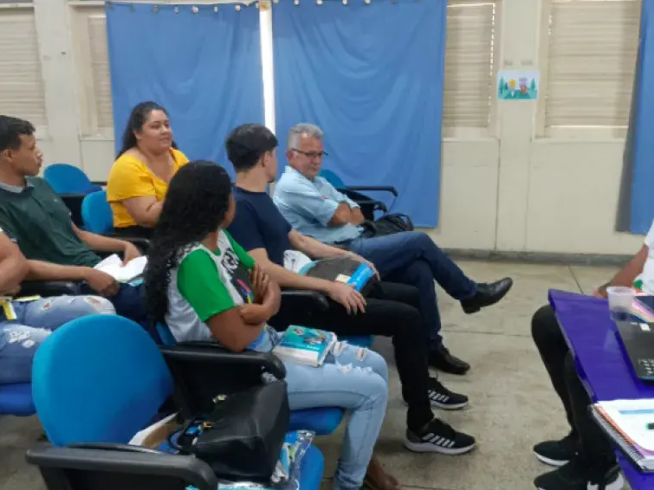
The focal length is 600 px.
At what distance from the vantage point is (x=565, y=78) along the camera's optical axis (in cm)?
424

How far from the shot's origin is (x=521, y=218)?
4.48m

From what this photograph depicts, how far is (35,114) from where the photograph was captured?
16.5 ft

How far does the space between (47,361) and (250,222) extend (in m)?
0.98

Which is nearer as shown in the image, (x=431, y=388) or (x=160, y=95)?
(x=431, y=388)

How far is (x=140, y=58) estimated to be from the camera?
4545mm

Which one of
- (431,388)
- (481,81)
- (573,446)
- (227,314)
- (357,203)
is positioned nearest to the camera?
(227,314)

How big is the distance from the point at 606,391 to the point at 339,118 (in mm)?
3462

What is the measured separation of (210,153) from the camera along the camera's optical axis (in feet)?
15.2

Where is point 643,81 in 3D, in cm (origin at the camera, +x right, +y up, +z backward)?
(211, 109, -400)

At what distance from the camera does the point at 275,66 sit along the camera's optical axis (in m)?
4.40

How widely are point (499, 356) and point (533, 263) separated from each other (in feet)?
5.75

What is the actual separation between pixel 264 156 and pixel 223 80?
8.39 feet

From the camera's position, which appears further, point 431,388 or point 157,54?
point 157,54

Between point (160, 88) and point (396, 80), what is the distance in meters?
1.78

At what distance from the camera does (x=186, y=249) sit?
60.0 inches

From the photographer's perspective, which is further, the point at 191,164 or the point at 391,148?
the point at 391,148

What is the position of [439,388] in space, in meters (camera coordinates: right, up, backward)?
(0.47, -0.59, -2.47)

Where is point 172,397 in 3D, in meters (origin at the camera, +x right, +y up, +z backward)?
(-0.41, -0.40, -1.58)

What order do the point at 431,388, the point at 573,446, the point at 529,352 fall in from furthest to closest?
1. the point at 529,352
2. the point at 431,388
3. the point at 573,446

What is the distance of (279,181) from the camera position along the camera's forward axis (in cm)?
278

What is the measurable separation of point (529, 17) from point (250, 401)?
3738 millimetres

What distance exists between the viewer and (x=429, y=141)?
434 cm
